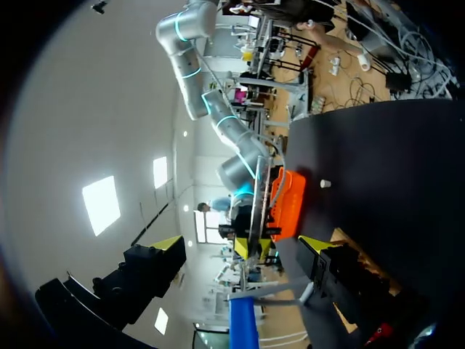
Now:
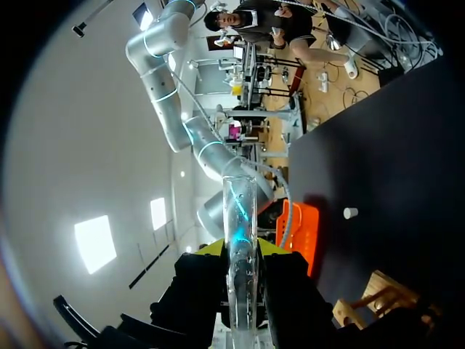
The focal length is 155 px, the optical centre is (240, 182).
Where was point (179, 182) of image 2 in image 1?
[181, 142]
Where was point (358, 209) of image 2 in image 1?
[331, 182]
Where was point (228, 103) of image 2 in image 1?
[237, 67]
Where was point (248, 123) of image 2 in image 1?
[255, 89]
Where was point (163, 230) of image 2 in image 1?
[163, 188]
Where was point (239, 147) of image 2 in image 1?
[243, 111]
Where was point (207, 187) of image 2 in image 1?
[208, 148]
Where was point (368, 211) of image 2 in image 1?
[337, 185]
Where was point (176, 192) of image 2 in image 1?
[177, 151]
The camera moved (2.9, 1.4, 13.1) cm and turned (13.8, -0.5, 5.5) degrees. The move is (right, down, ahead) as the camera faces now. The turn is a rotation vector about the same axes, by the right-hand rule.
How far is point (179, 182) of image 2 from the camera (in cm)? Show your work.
Match in image 1: (181, 142)
Lens distortion: small
Corrected for the turn = (181, 142) rotated by (-13.8, 0.5, -5.5) degrees = (182, 186)
Shift in y = 186 - 182 = 4 px, too small to triangulate
Estimated depth: about 417.0 cm
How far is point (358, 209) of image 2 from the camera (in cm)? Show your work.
Match in image 1: (331, 182)
Lens distortion: too large to triangulate
Estimated depth: about 23.5 cm
